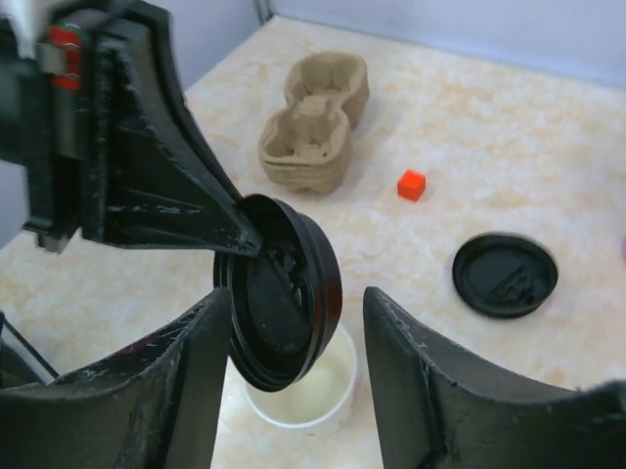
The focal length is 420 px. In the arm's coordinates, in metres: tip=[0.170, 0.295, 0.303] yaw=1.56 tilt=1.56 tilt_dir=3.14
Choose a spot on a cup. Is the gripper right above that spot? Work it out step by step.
Cup: pixel (309, 407)
Going straight down, the gripper lands at: (315, 351)
Gap right in the image ~ -0.037 m
Gap up in the image ~ 0.053 m, ignoring height (the point only appears below the landing spot because of the viewpoint)
Image right, in the arm's axes = (cos(yaw), sin(yaw)) = (cos(1.56), sin(1.56)) = (0.011, 1.000)
Image up, in the arm's axes = (-sin(yaw), cos(yaw)) = (-1.000, 0.011)
Move = gap right * image right + gap up * image up = -0.037 * (0.011, 1.000) + 0.053 * (-1.000, 0.011) = (-0.053, -0.036) m
Goal = tip + move = (0.170, 0.295) + (-0.053, -0.036) = (0.117, 0.259) m
Distance to move = sqrt((-0.053)**2 + (-0.036)**2) = 0.064 m
Lined up (within 0.02 m)? 0.064 >= 0.02, so no
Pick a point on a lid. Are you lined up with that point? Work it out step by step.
Lid: pixel (505, 274)
Going straight down, the gripper lands at: (315, 351)
Gap right in the image ~ 0.166 m
Gap up in the image ~ 0.163 m
Image right, in the arm's axes = (cos(yaw), sin(yaw)) = (cos(1.56), sin(1.56)) = (0.011, 1.000)
Image up, in the arm's axes = (-sin(yaw), cos(yaw)) = (-1.000, 0.011)
Move = gap right * image right + gap up * image up = 0.166 * (0.011, 1.000) + 0.163 * (-1.000, 0.011) = (-0.161, 0.168) m
Goal = tip + move = (0.170, 0.295) + (-0.161, 0.168) = (0.009, 0.463) m
Distance to move = sqrt((-0.161)**2 + 0.168**2) = 0.233 m
Lined up (within 0.02 m)? 0.233 >= 0.02, so no
